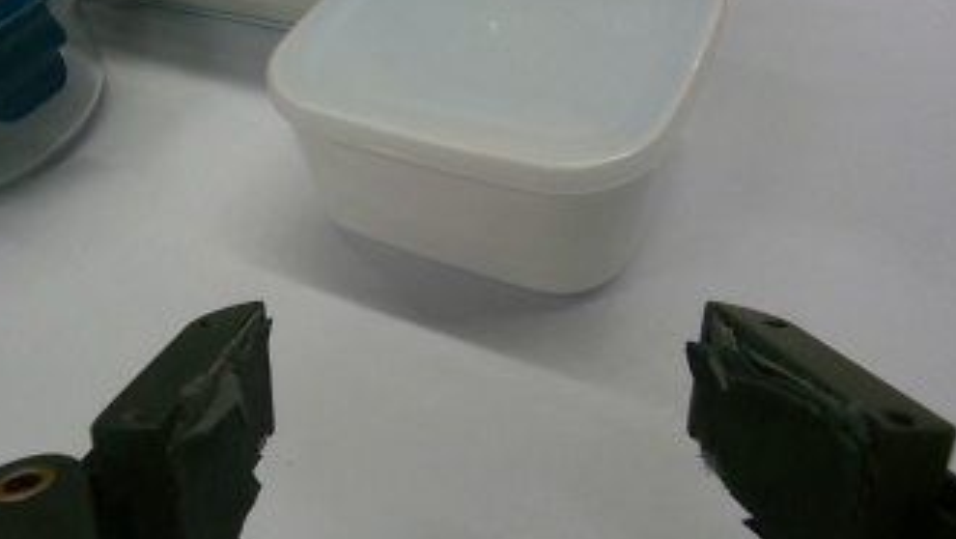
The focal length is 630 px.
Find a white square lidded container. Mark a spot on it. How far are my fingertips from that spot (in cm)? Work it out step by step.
Where the fingertips would meet: at (477, 343), depth ~ 11.2 cm
White square lidded container: at (511, 105), depth ~ 17.0 cm
Forward = object depth - fingertip depth = 17.0 - 11.2 = 5.8 cm
Right of the fingertips ~ 1.4 cm
Down from the fingertips ~ -6.1 cm
Distance = sqrt(forward**2 + right**2 + down**2) = sqrt(5.8**2 + 1.4**2 + (-6.1)**2) = 8.5 cm
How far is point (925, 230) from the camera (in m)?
0.208
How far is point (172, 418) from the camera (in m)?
0.070
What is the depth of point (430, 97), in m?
0.175
